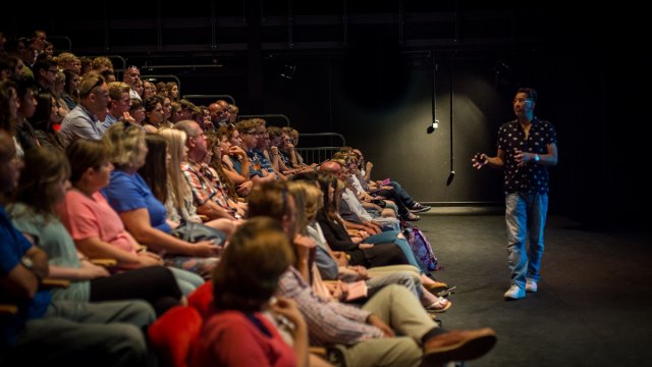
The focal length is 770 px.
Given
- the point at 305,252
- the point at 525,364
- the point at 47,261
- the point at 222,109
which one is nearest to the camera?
the point at 47,261

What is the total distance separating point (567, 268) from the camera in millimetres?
6582

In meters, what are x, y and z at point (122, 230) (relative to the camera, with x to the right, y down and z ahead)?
(-0.88, 0.21, 3.33)

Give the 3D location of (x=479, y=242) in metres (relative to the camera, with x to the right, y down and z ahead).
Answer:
(1.66, 0.64, 8.34)

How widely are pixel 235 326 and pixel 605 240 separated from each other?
6.98m

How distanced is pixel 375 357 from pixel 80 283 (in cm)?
112

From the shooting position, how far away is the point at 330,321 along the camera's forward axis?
2.89 meters

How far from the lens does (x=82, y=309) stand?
2.71m

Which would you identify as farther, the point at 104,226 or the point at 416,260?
the point at 416,260

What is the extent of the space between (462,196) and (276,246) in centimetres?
1040

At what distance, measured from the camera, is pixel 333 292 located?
11.6ft

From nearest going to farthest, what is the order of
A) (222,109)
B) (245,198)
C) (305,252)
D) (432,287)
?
(305,252)
(432,287)
(245,198)
(222,109)

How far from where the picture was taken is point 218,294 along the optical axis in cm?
219

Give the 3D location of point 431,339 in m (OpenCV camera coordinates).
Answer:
(0.41, 0.61, 3.01)

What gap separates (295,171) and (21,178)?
6.11 metres

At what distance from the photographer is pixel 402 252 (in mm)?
5066

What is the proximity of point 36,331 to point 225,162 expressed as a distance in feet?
13.1

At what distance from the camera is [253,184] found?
634cm

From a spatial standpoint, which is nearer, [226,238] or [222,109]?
[226,238]

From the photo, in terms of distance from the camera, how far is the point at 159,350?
2.33m

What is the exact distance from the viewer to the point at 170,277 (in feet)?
9.91

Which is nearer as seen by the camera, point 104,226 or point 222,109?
point 104,226

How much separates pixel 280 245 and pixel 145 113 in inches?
162
